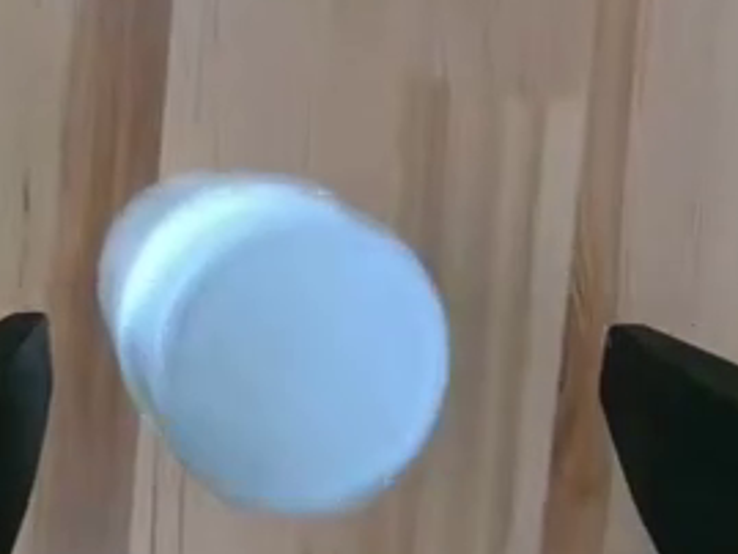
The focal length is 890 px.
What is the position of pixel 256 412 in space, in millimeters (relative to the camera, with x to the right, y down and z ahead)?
(-14, 16, 105)

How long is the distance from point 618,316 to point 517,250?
3.0cm

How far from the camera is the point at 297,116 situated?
0.175 m

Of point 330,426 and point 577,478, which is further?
point 577,478

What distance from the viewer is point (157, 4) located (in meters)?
0.162

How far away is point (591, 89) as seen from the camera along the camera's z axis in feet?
0.644

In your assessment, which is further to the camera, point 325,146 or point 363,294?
point 325,146

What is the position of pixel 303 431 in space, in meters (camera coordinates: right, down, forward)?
(-0.008, 0.018, 0.107)

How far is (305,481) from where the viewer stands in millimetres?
108

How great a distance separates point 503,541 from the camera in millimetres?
204

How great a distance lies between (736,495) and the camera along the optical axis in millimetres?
90

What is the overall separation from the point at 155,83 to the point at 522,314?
0.303 feet

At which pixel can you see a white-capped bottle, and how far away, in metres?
(275, 344), 0.106 metres

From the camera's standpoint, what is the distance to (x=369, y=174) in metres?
0.182

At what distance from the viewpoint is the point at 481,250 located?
19.3 centimetres

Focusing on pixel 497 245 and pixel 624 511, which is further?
pixel 624 511

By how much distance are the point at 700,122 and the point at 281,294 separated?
0.136 m
